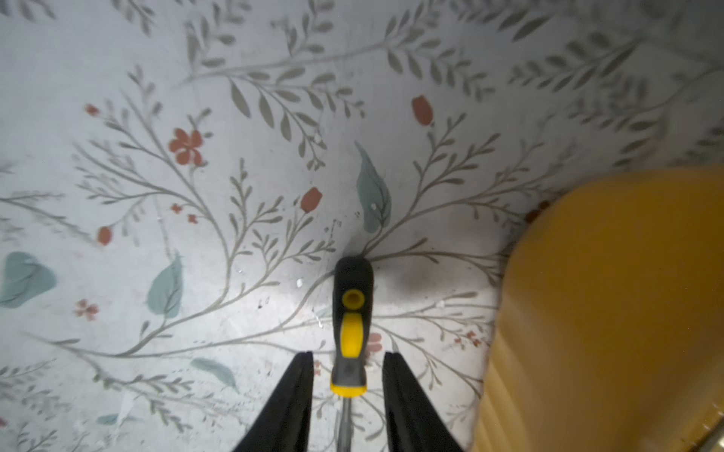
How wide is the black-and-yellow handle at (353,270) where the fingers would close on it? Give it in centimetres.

1.4 cm

